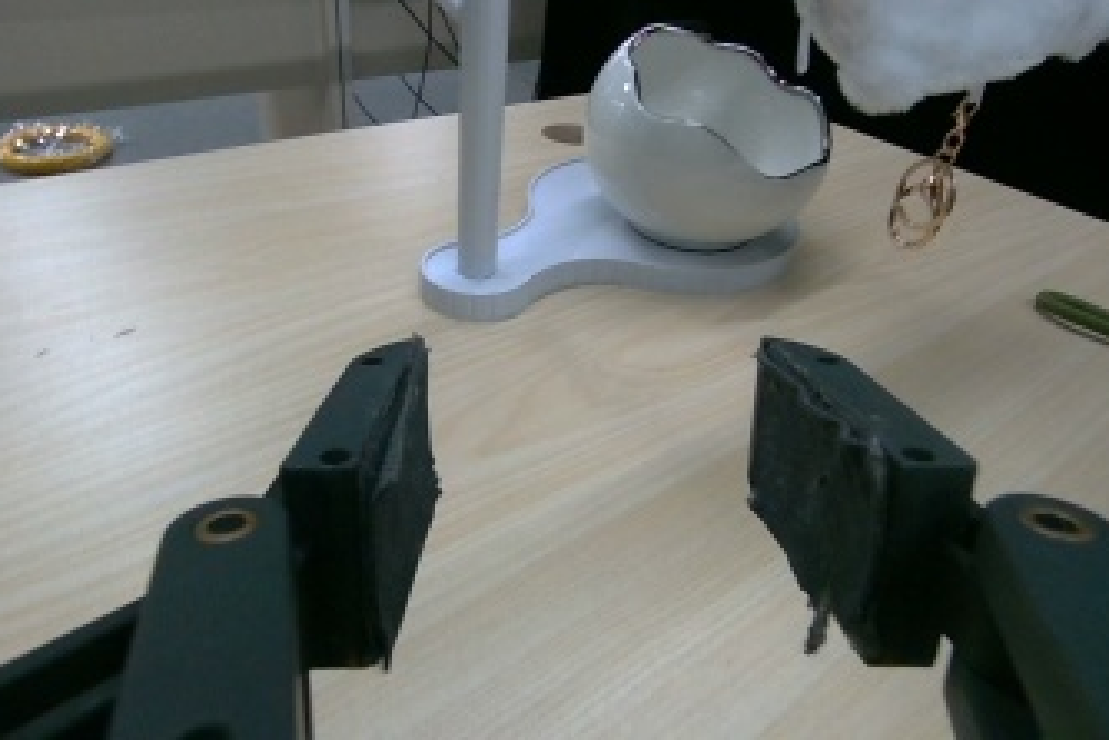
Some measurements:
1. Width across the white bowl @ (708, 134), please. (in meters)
roughly 0.127 meters
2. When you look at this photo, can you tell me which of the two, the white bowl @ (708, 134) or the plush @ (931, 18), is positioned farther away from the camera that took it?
Probably the white bowl.
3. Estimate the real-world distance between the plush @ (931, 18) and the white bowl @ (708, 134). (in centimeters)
About 11.6 centimeters, straight-line.
